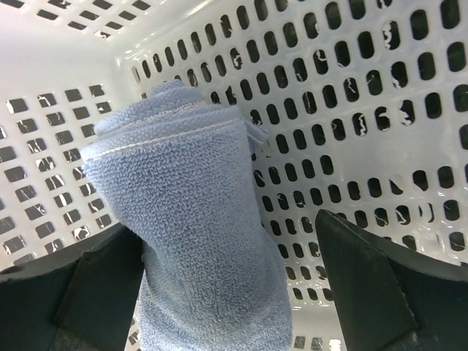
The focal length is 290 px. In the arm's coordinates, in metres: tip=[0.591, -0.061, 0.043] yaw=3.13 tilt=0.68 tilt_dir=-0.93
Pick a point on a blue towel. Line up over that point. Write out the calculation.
Blue towel: pixel (168, 161)
Going straight down, the gripper lands at: (233, 215)
Error right in the image: about -0.003 m
Error up in the image: about 0.041 m
Image right, in the arm's axes = (cos(yaw), sin(yaw)) = (cos(3.13), sin(3.13)) = (-1.000, 0.012)
Image up, in the arm's axes = (-sin(yaw), cos(yaw)) = (-0.012, -1.000)
Move = error right * image right + error up * image up = -0.003 * (-1.000, 0.012) + 0.041 * (-0.012, -1.000) = (0.003, -0.041) m
Target = tip + move = (0.591, -0.061) + (0.003, -0.041) = (0.594, -0.102) m
Length of the move = sqrt(0.003^2 + (-0.041)^2) = 0.041 m
Lined up to begin with (within 0.02 m)? 0.041 >= 0.02, so no
